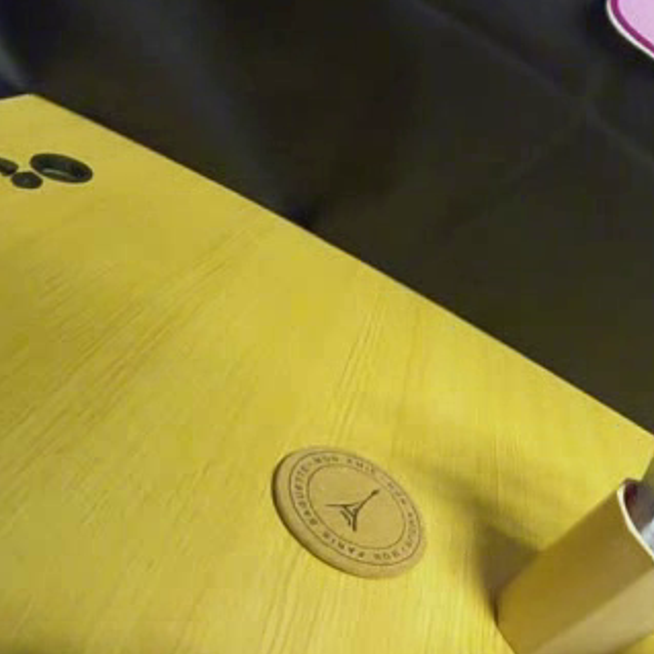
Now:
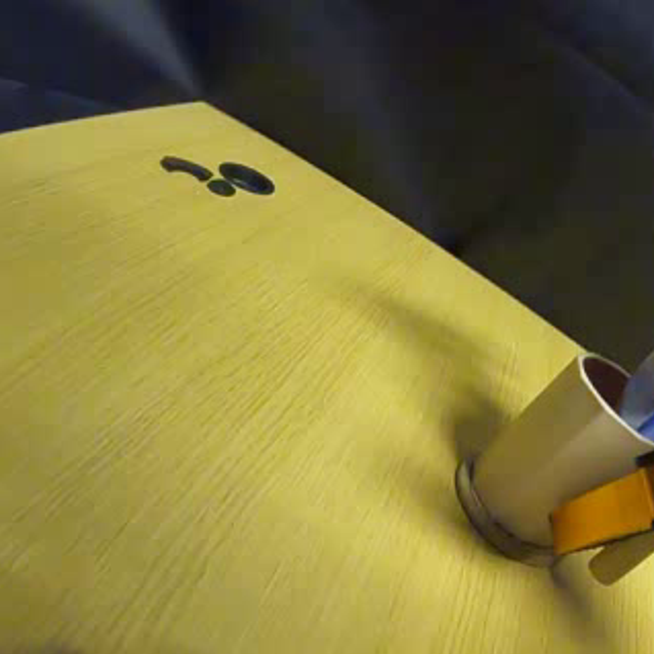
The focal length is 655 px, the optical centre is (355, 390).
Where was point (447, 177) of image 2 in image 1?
[284, 145]
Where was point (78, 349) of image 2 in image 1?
out of view
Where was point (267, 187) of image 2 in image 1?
[85, 175]
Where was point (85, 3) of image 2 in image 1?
out of view
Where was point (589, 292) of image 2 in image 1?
[446, 254]
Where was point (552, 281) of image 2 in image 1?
[408, 247]
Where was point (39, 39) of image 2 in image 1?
out of view
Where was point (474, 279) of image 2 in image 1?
[325, 254]
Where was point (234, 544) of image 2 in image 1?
out of view
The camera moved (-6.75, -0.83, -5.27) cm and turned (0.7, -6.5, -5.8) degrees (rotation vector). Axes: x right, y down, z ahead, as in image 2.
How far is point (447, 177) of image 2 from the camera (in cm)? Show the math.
In image 1: (284, 145)
Lens distortion: too large to triangulate
Depth ≈ 61.8 cm
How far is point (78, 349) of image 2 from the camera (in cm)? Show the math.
In image 1: out of view, so can't triangulate
Depth ≈ 29.9 cm
